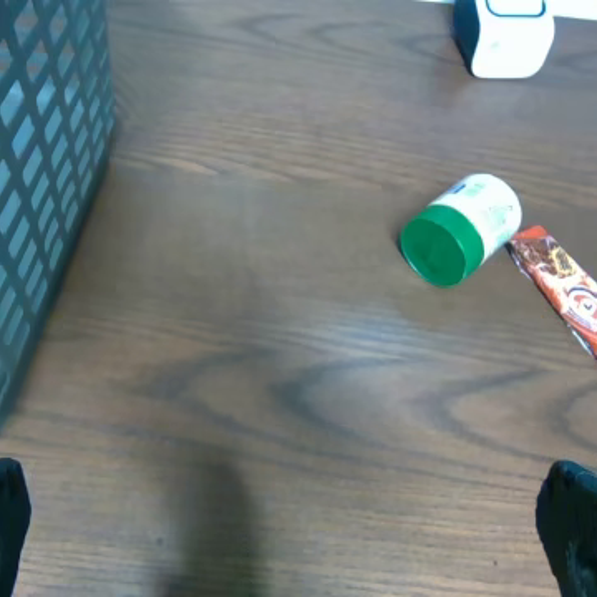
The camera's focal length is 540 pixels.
The bottle at (468, 223): left or right of the hand?
Right
Need depth of the bottle at (468, 223) from the camera. Answer in meters.
0.420 m
